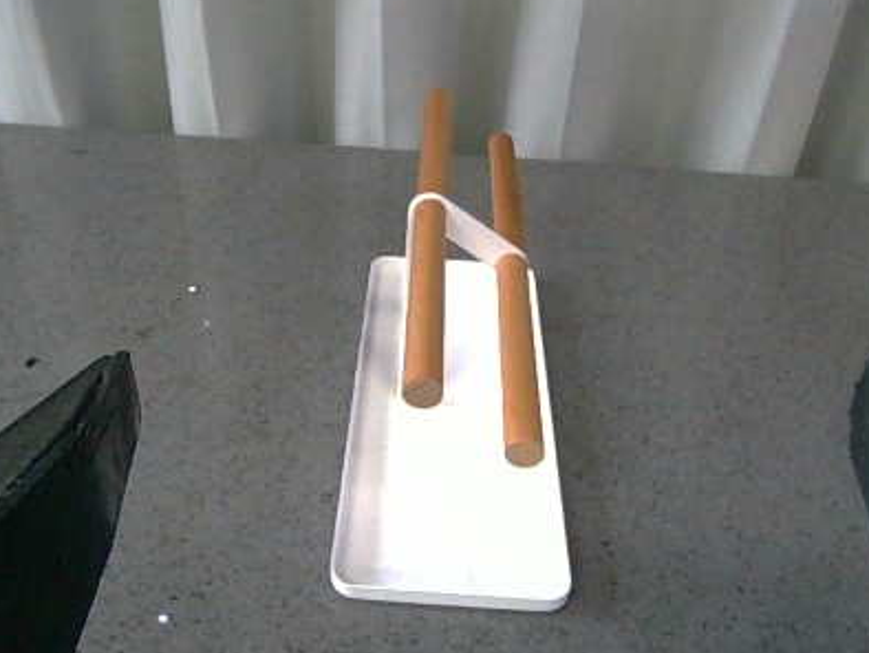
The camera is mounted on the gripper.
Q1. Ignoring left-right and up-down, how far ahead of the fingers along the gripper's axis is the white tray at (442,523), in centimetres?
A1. 21 cm

